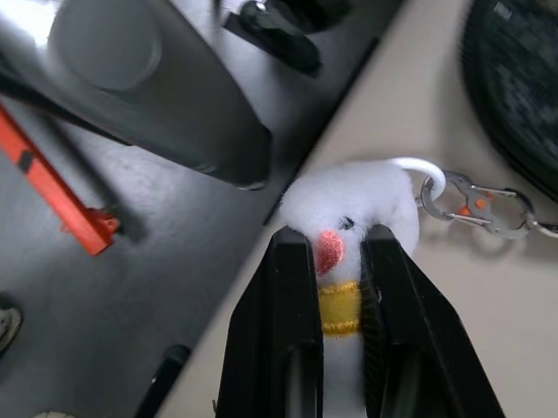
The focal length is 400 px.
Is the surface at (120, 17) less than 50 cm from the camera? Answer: Yes.
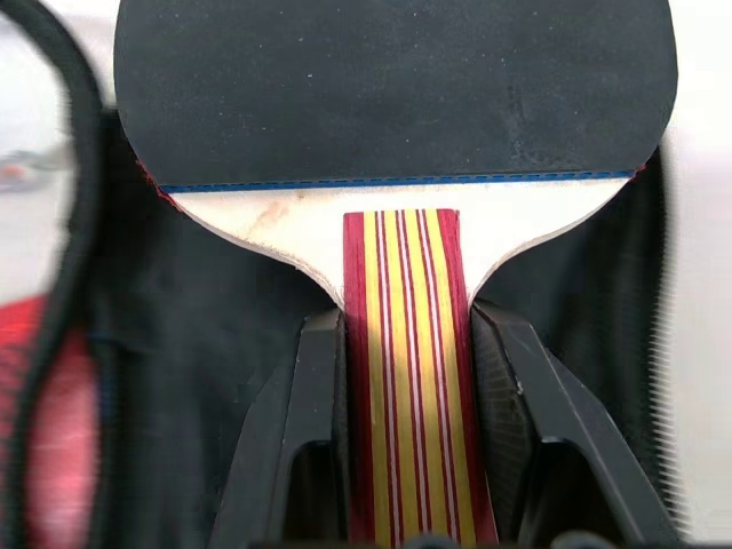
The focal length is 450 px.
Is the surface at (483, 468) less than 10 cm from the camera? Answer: Yes.
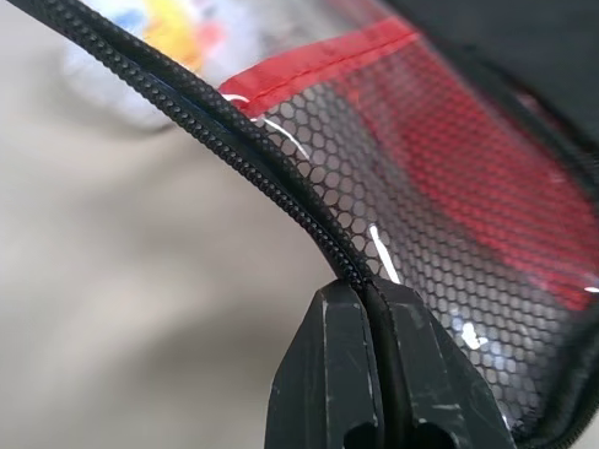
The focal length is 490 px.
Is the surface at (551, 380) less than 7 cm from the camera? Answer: No.
